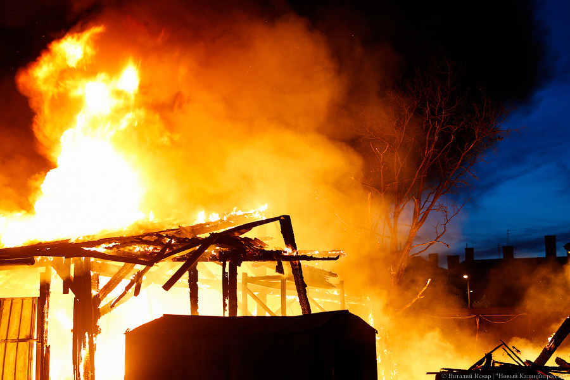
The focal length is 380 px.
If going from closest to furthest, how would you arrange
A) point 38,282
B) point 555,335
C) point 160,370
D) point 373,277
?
point 160,370, point 38,282, point 555,335, point 373,277

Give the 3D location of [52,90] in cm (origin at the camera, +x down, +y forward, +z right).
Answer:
(-356, 1358, -836)

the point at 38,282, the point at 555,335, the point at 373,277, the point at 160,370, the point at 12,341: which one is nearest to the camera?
the point at 160,370

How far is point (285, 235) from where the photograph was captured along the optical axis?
23.8ft

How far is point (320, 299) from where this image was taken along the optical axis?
15.1 m

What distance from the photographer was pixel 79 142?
481 inches

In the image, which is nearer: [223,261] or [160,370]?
[160,370]

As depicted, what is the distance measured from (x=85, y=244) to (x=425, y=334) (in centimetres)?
1937

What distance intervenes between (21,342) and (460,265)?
4094 centimetres

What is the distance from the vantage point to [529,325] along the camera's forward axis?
804 inches

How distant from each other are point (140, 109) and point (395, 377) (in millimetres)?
15206

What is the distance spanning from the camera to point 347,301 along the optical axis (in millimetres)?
15359

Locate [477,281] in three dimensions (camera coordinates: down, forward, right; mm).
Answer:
(7916, 32688, 16625)

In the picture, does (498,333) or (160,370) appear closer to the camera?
(160,370)

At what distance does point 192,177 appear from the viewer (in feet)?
72.1

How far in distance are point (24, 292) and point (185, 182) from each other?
12698 mm

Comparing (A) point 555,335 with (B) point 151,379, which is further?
(A) point 555,335

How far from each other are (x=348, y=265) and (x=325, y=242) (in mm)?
2551

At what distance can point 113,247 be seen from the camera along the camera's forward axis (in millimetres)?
6320

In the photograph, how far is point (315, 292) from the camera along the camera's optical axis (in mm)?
15102

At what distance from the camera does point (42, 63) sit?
13.6 m

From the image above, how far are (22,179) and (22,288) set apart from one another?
8630 millimetres

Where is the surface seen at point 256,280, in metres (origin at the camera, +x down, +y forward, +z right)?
(2.59, 10.75, -0.80)
